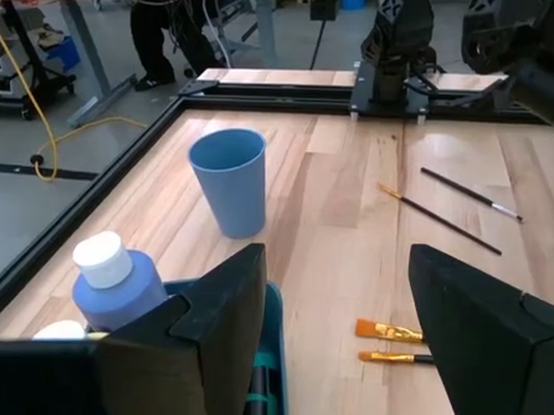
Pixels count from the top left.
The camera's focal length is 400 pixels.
Standing equally far from each, which of the blue cup near 227,153 or the white cap near 99,255 would call for the longer focal length to fill the shot?
(A) the white cap
(B) the blue cup
Answer: A
With x increasing rightward in the image, would sorting the list [the blue paint bottle near 119,291, the blue cup near 227,153] by ascending x leave it unchanged?
(A) no
(B) yes
Answer: B
Is the blue cup near 227,153 the wrong answer to 'which is more to the right in this image, the blue cup near 227,153 or the white cap near 99,255?'
(A) yes
(B) no
Answer: B
Measuring in pixels up from the bottom edge of the photo, is the blue cup near 227,153 at a lesser height than the white cap near 99,255?
(A) yes
(B) no
Answer: B
If the white cap near 99,255 were tagged 'small' and the blue cup near 227,153 tagged 'large', would the tags be wrong?
(A) yes
(B) no
Answer: B
Towing the blue cup near 227,153 and the blue paint bottle near 119,291 away from the lens together, is the blue cup near 227,153 the trailing one?
(A) yes
(B) no
Answer: B
